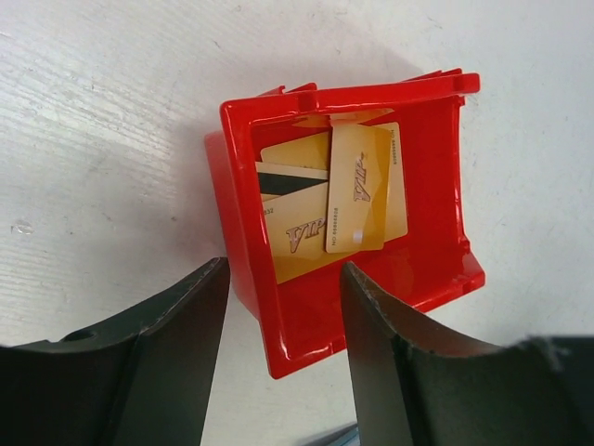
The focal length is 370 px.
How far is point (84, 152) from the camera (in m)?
0.182
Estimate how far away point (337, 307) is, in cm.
20.3
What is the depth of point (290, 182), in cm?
22.6
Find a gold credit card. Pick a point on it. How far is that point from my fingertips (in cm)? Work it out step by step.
Where the fingertips would meet: pixel (282, 269), depth ~ 14.9 cm
Gold credit card: pixel (359, 160), depth ~ 24.3 cm
Forward = object depth - fingertip depth = 24.3 - 14.9 = 9.4 cm
Right of the fingertips ~ 4.8 cm
Down from the fingertips ~ -6.1 cm
Total distance = sqrt(forward**2 + right**2 + down**2) = sqrt(9.4**2 + 4.8**2 + (-6.1)**2) = 12.2 cm
